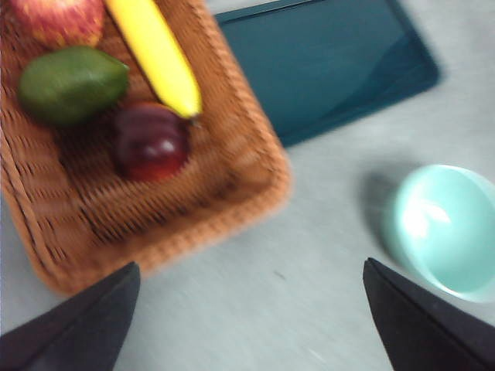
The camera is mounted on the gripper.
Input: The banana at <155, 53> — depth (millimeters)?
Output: From the lens, the banana at <155, 53> is about 304 millimeters away.
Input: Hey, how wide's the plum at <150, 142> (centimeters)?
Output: The real-world width of the plum at <150, 142> is close to 5.6 centimeters.
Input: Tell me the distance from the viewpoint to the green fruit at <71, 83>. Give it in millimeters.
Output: Measured from the camera, the green fruit at <71, 83> is 272 millimeters away.
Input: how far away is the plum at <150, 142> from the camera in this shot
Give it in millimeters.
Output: The plum at <150, 142> has a depth from the camera of 261 millimeters.
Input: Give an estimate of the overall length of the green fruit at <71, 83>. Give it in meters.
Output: At full length, the green fruit at <71, 83> measures close to 0.083 meters.
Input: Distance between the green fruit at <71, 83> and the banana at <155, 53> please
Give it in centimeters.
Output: Measured point to point, the green fruit at <71, 83> and the banana at <155, 53> are 7.3 centimeters apart.
